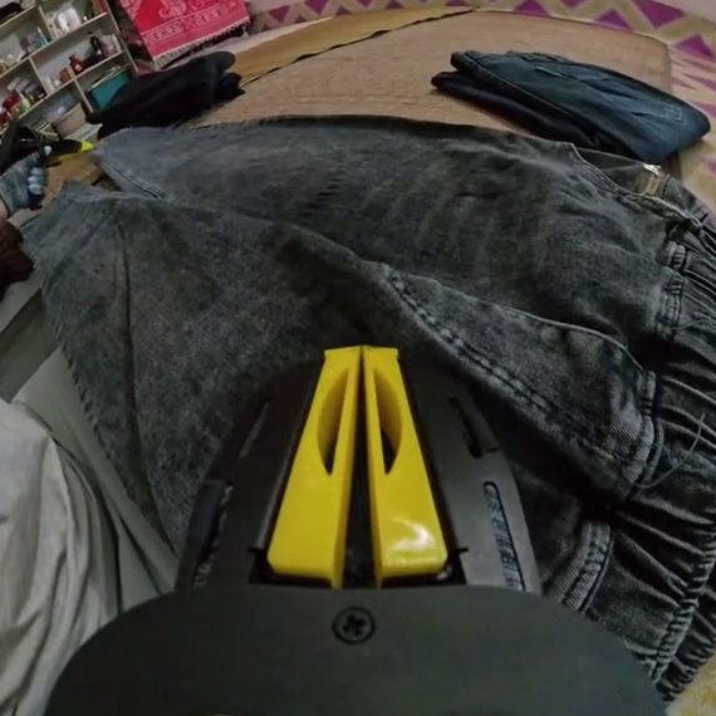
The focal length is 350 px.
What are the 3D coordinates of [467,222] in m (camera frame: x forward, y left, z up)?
(0.254, -0.084, 0.104)

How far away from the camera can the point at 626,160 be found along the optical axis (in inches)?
10.78

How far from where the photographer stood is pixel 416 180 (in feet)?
1.01

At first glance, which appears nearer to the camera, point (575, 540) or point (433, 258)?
point (575, 540)

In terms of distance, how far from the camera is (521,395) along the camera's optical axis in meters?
0.17

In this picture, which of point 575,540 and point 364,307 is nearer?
point 575,540

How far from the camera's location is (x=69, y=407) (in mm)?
471

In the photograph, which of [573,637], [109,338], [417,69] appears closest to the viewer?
[573,637]

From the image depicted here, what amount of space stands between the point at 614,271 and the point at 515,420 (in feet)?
0.43

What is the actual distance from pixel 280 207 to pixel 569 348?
30.2 cm

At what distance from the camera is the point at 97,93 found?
1.95 meters

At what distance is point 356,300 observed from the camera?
228 mm

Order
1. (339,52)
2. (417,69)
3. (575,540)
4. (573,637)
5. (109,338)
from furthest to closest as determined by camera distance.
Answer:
(339,52) > (417,69) > (109,338) > (575,540) > (573,637)

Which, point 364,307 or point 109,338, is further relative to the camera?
point 109,338

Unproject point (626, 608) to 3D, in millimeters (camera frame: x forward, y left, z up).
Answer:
(112, -124, -118)

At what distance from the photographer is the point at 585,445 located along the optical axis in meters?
0.14

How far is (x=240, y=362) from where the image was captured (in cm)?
24.0

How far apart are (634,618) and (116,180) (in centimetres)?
86.8

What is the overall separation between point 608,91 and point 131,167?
852 millimetres

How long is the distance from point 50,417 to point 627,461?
737 millimetres

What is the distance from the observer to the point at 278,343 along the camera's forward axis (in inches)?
9.47

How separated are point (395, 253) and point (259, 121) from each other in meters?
0.49

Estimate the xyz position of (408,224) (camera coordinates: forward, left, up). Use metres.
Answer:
(0.276, -0.041, 0.109)
